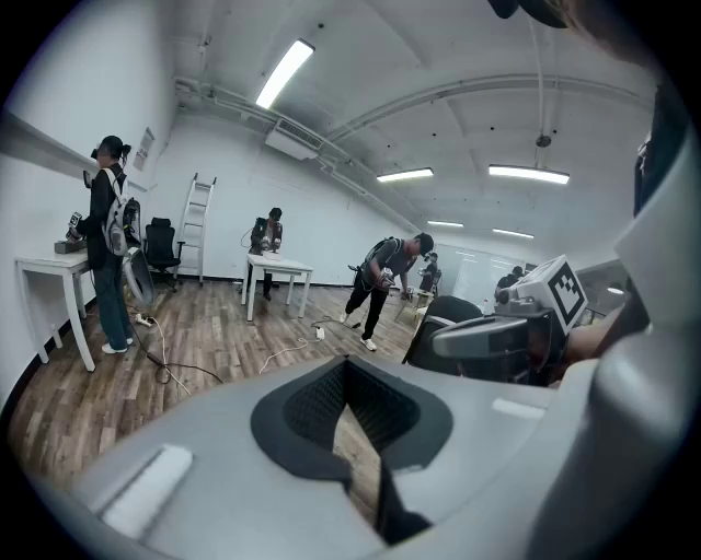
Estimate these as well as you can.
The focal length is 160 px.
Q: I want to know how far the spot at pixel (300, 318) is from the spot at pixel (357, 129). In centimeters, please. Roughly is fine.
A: About 366 centimeters.
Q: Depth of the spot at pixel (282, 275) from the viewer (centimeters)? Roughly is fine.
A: About 379 centimeters.
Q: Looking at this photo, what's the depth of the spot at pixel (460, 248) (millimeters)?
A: About 5158 millimeters.
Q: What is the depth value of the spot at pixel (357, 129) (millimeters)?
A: About 2600 millimeters.
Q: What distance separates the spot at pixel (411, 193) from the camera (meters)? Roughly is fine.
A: About 4.89 meters.
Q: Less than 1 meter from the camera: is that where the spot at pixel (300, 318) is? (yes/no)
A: No.
